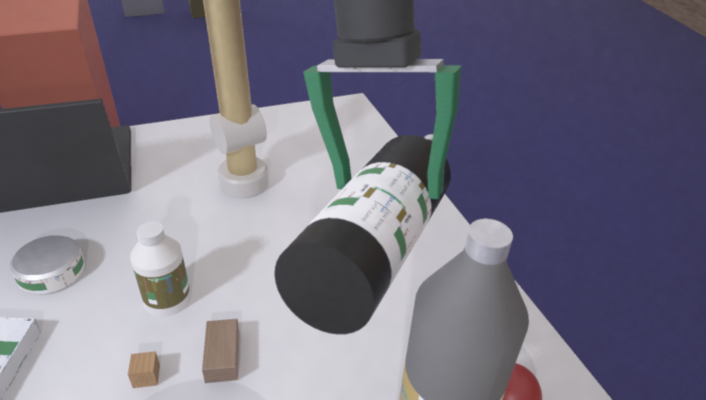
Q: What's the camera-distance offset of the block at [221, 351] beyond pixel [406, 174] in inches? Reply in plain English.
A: Relative to the camera, the block at [221, 351] is deeper than pixel [406, 174] by 4 inches.
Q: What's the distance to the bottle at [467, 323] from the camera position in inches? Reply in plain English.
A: The scene depth at the bottle at [467, 323] is 15 inches.
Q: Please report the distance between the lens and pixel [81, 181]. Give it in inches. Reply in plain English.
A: The image puts pixel [81, 181] at a depth of 33 inches.
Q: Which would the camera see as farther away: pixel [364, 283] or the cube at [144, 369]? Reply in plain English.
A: Checking pixel [364, 283] against the cube at [144, 369], the farther from the camera turns out to be the cube at [144, 369].
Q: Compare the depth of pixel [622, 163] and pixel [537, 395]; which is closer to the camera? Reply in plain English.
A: Looking at pixel [622, 163] and pixel [537, 395], what sits nearer the lens is pixel [537, 395].
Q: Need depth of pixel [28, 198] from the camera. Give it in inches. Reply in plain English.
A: The range from the camera to pixel [28, 198] is 33 inches.
